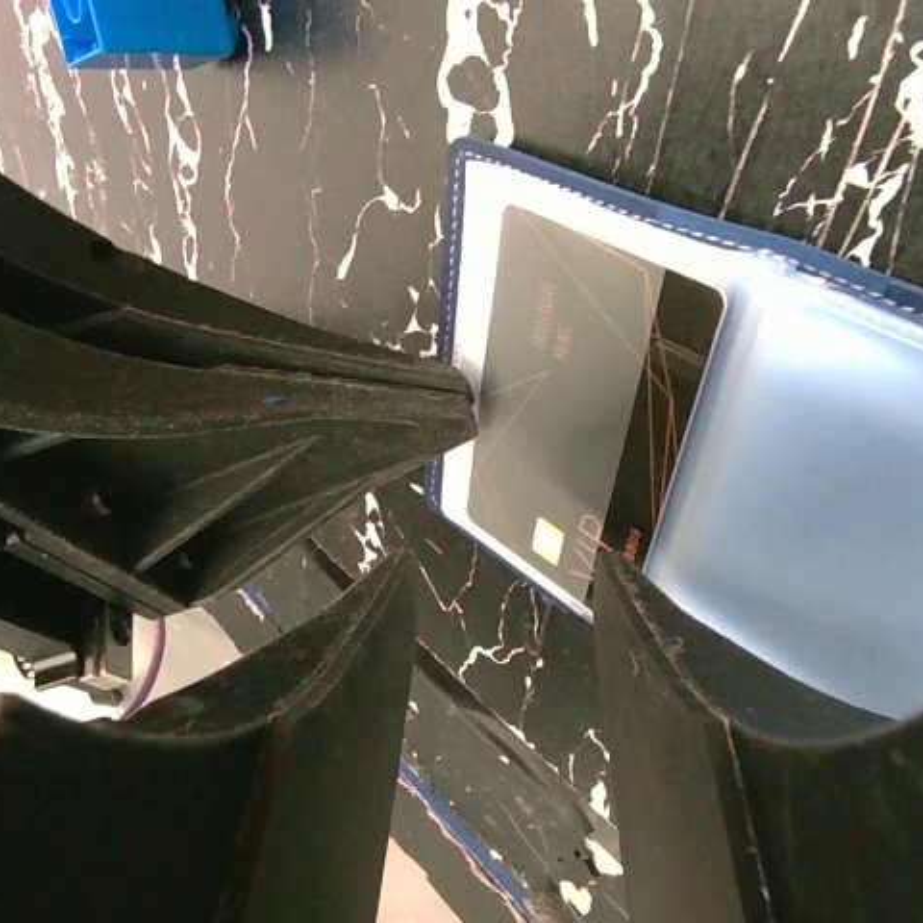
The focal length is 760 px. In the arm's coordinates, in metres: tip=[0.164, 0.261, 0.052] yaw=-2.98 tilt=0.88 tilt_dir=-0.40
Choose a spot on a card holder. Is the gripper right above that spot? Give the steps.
Card holder: at (889, 510)
Going straight down, the gripper lands at: (601, 519)
Error right in the image ≈ 0.058 m
Error up in the image ≈ 0.026 m
Image right, in the arm's axes = (cos(yaw), sin(yaw)) = (cos(-2.98), sin(-2.98)) = (-0.987, -0.161)
Image up, in the arm's axes = (-sin(yaw), cos(yaw)) = (0.161, -0.987)
Move = error right × image right + error up × image up = 0.058 × (-0.987, -0.161) + 0.026 × (0.161, -0.987) = (-0.053, -0.035) m
Goal = tip + move = (0.164, 0.261) + (-0.053, -0.035) = (0.111, 0.226) m
Distance to move = √((-0.053)² + (-0.035)²) = 0.064 m
Lined up (within 0.02 m)? 0.064 ≥ 0.02, so no
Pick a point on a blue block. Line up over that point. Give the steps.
Blue block: at (108, 33)
Going straight down, the gripper lands at: (601, 519)
Error right in the image ≈ -0.150 m
Error up in the image ≈ 0.101 m
Image right, in the arm's axes = (cos(yaw), sin(yaw)) = (cos(-2.98), sin(-2.98)) = (-0.987, -0.161)
Image up, in the arm's axes = (-sin(yaw), cos(yaw)) = (0.161, -0.987)
Move = error right × image right + error up × image up = -0.150 × (-0.987, -0.161) + 0.101 × (0.161, -0.987) = (0.164, -0.076) m
Goal = tip + move = (0.164, 0.261) + (0.164, -0.076) = (0.328, 0.185) m
Distance to move = √(0.164² + (-0.076)²) = 0.181 m
Lined up already (within 0.02 m)? 0.181 ≥ 0.02, so no
